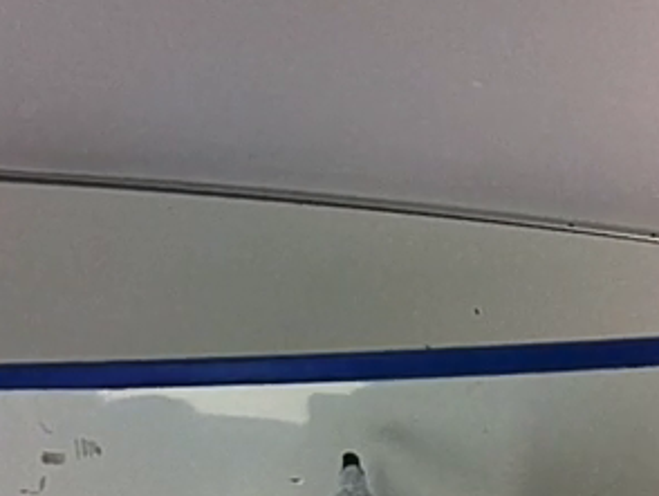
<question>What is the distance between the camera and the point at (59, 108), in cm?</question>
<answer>72.5 centimeters</answer>
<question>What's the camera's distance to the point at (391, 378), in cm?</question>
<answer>15.6 centimeters</answer>
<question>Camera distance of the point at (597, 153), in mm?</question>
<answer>529 millimeters</answer>
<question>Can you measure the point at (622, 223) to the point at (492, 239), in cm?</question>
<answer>10.6 centimeters</answer>
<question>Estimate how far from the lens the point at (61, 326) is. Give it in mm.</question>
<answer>527 millimeters</answer>
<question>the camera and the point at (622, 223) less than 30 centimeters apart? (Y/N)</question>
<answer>N</answer>
